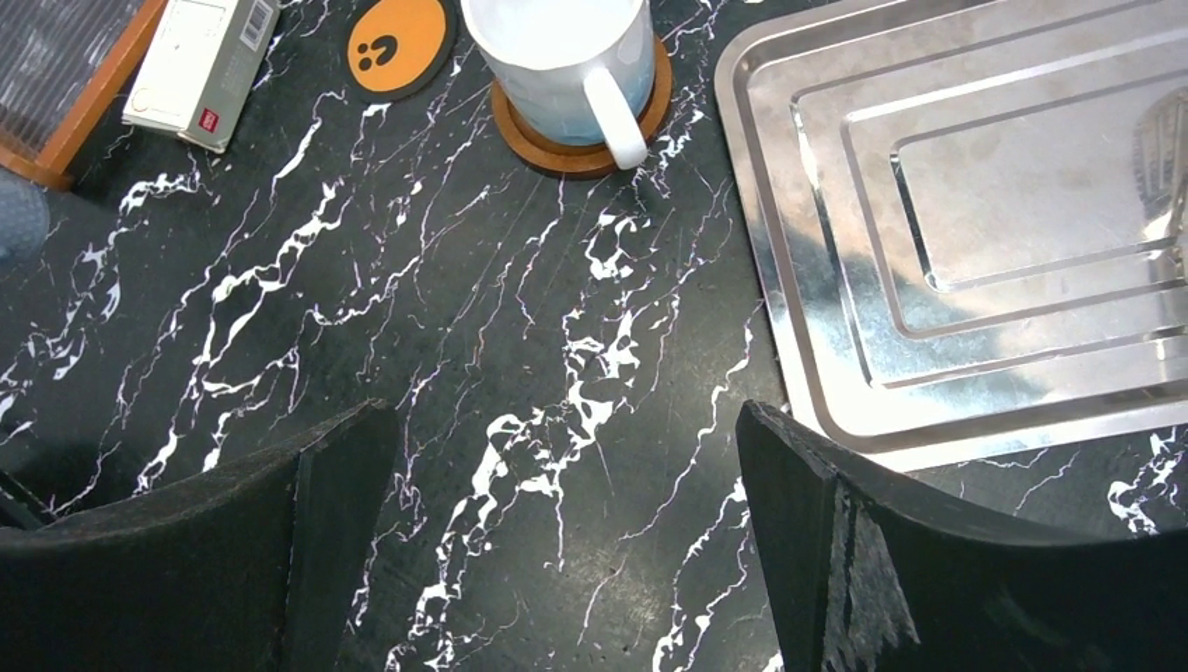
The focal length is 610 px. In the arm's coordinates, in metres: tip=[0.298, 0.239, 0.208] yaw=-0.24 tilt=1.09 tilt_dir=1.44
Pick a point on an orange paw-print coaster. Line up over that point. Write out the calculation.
Orange paw-print coaster: at (402, 31)
Where the gripper would land: (650, 442)
Offset right in the picture ≈ -0.155 m
Offset up in the picture ≈ 0.272 m
Picture right, in the arm's axes = (cos(yaw), sin(yaw)) = (cos(-0.24), sin(-0.24)) = (0.971, -0.238)
Picture up, in the arm's axes = (-sin(yaw), cos(yaw)) = (0.238, 0.971)
Move = offset right · picture right + offset up · picture up = -0.155 · (0.971, -0.238) + 0.272 · (0.238, 0.971) = (-0.086, 0.301) m
New position = tip + move = (0.298, 0.239) + (-0.086, 0.301) = (0.212, 0.540) m
Length of the move = √((-0.086)² + 0.301²) = 0.313 m
Already lined up (within 0.02 m)? 0.313 ≥ 0.02, so no
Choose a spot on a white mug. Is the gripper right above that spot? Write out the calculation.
White mug: at (566, 49)
Where the gripper would land: (650, 442)
Offset right in the picture ≈ -0.021 m
Offset up in the picture ≈ 0.172 m
Picture right, in the arm's axes = (cos(yaw), sin(yaw)) = (cos(-0.24), sin(-0.24)) = (0.971, -0.238)
Picture up, in the arm's axes = (-sin(yaw), cos(yaw)) = (0.238, 0.971)
Move = offset right · picture right + offset up · picture up = -0.021 · (0.971, -0.238) + 0.172 · (0.238, 0.971) = (0.021, 0.172) m
New position = tip + move = (0.298, 0.239) + (0.021, 0.172) = (0.319, 0.411) m
Length of the move = √(0.021² + 0.172²) = 0.173 m
Lined up (within 0.02 m)? 0.173 ≥ 0.02, so no
